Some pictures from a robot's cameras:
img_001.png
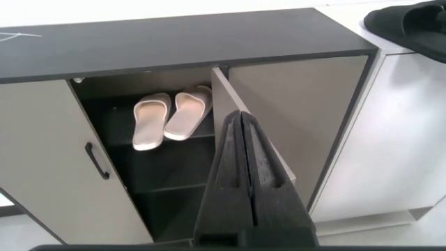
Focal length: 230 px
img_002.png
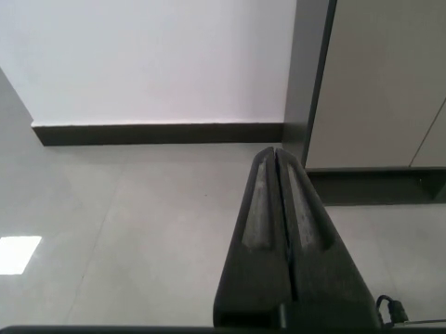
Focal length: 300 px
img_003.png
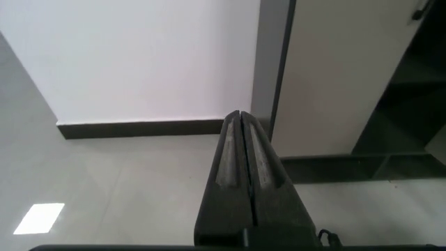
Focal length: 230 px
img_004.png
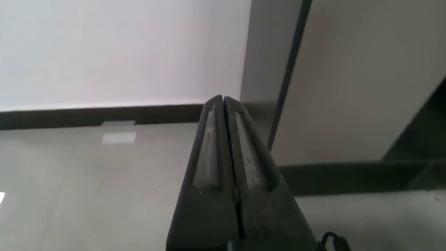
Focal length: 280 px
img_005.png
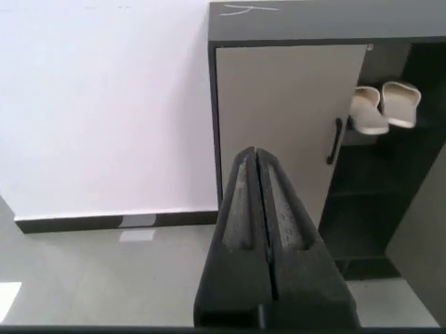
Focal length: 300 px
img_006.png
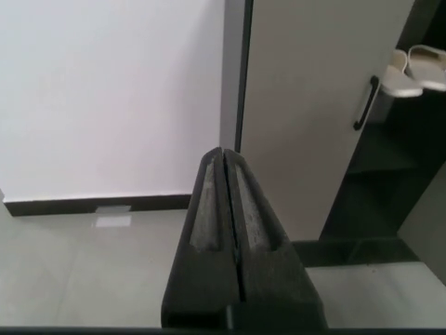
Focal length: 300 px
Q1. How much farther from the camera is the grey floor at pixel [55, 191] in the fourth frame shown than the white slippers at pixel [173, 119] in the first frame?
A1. 115mm

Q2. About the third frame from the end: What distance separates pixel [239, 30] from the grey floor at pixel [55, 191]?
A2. 536mm

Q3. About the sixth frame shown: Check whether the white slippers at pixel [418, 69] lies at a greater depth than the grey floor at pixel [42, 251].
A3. no

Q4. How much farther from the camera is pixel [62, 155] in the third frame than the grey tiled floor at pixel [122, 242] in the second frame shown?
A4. 106mm

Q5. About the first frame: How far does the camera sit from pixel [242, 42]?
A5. 363mm

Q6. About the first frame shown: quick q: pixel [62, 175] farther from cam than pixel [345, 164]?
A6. no

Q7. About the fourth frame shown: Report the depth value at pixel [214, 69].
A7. 662mm

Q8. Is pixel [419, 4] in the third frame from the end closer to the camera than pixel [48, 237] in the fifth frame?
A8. yes

